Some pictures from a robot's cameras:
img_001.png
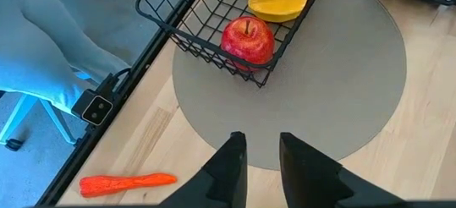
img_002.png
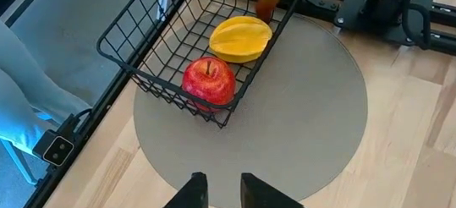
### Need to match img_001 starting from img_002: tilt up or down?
Down

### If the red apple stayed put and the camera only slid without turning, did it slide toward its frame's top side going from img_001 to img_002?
Yes

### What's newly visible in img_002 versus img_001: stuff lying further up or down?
Up

